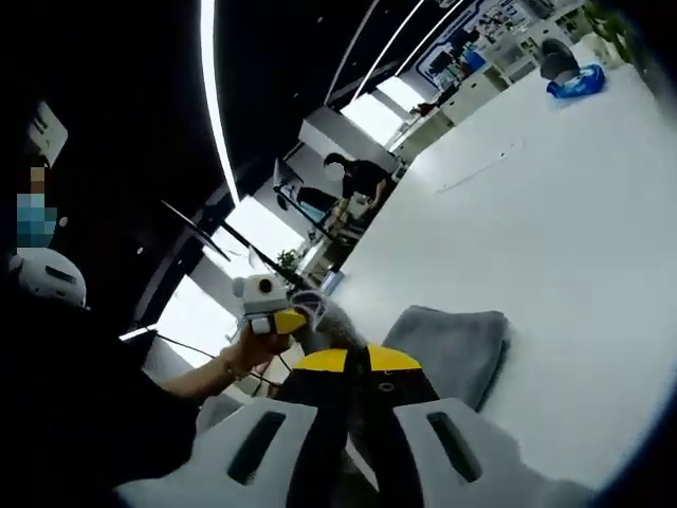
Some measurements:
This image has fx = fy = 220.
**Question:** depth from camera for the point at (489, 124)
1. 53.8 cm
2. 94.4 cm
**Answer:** 1

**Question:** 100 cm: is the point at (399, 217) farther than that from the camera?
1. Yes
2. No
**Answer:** 2

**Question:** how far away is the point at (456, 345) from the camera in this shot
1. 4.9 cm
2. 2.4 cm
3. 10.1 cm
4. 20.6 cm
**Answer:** 4

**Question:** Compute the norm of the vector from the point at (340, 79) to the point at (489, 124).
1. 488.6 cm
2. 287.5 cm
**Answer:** 1

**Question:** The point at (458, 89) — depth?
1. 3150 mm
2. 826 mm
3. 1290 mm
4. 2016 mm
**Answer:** 4

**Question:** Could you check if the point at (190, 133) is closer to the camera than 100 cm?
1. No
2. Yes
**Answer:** 1

